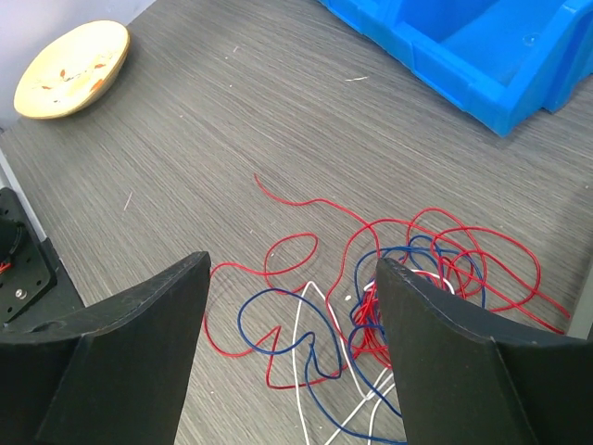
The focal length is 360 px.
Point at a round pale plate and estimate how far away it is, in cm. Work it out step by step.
Location: (75, 69)
Edges: (18, 111), (128, 32)
Size in pixels = sqrt((128 - 18)^2 + (111 - 32)^2) = 135 px
Physical size: about 20.1 cm
Depth = focal length * physical size / size in pixels = 360 * 20.1 / 135 = 53.6 cm
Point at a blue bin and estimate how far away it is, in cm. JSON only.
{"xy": [507, 59], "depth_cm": 34.4}
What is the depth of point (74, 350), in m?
0.061
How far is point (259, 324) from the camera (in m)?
0.307
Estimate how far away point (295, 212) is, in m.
0.344
